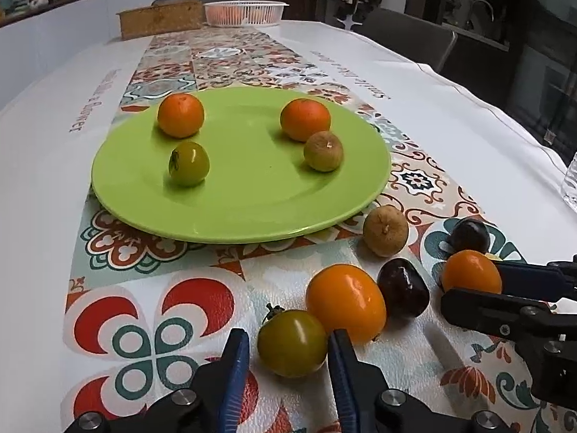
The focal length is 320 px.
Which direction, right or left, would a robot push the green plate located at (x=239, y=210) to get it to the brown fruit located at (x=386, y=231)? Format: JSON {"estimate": "right"}
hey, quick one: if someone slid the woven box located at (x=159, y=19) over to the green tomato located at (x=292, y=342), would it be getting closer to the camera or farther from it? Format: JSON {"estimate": "closer"}
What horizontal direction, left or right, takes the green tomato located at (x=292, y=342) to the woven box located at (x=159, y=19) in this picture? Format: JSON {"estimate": "left"}
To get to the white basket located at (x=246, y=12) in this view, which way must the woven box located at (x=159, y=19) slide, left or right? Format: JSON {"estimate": "right"}
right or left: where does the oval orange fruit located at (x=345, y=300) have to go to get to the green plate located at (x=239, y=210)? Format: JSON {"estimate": "left"}
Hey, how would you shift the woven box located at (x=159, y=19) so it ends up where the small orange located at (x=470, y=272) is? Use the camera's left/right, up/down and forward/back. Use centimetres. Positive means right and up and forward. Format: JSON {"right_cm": 46.6, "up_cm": -70.1, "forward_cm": -54.8}
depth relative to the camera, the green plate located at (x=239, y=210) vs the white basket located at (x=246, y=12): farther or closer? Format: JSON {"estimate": "closer"}
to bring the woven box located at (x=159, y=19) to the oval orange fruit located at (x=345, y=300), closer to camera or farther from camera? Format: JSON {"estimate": "closer"}
